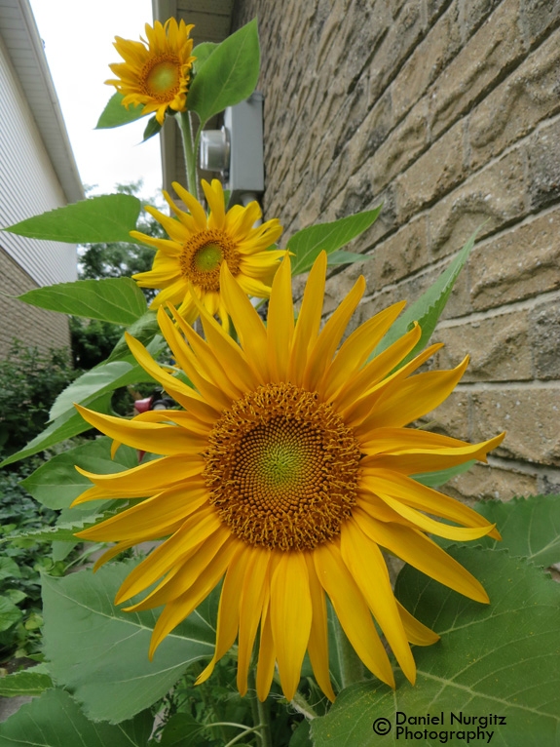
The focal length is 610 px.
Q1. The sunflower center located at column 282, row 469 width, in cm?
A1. 9.0 centimetres

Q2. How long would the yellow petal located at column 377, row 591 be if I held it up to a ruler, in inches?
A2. 3.4 inches

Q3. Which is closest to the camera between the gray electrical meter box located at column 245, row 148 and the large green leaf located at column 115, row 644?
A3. the large green leaf

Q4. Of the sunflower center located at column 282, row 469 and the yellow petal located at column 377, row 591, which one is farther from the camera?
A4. the sunflower center

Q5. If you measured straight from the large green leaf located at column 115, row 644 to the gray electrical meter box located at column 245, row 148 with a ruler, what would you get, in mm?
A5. 1946 millimetres

